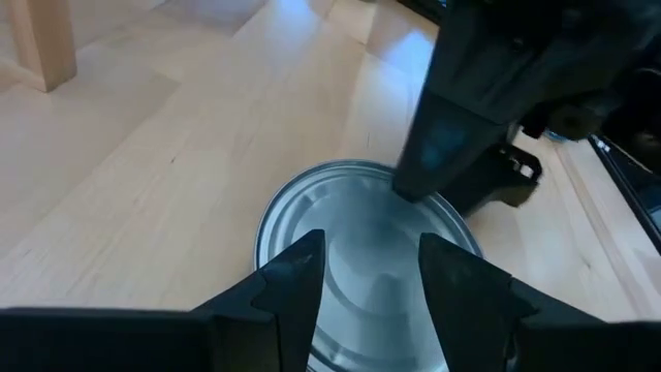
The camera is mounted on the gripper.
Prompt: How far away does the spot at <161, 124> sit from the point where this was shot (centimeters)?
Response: Roughly 12.1 centimeters.

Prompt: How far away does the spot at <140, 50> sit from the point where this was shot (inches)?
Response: Around 5.4 inches.

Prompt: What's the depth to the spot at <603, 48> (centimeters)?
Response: 9.3 centimeters or so.

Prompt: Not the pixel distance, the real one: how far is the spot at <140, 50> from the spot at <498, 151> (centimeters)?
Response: About 16.5 centimeters.

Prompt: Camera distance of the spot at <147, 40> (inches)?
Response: About 5.5 inches.

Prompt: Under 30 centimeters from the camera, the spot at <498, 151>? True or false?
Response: True

